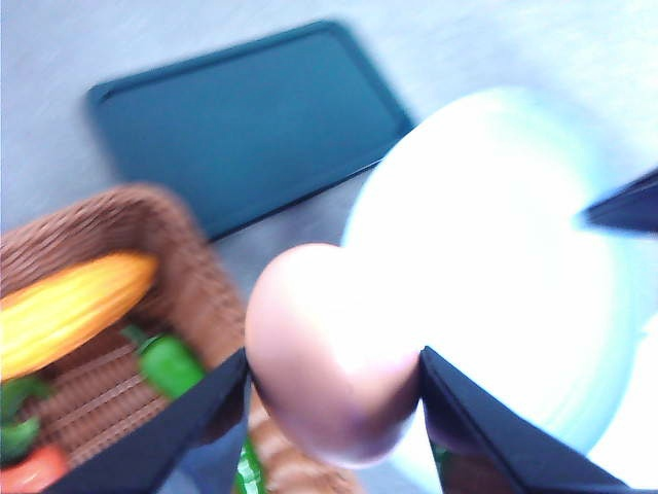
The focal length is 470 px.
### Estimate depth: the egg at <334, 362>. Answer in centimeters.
9.5 centimeters

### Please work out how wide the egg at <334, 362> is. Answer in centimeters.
3.7 centimeters

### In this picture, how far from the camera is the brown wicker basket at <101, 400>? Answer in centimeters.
30.4 centimeters

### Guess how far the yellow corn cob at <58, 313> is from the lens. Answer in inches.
10.9 inches

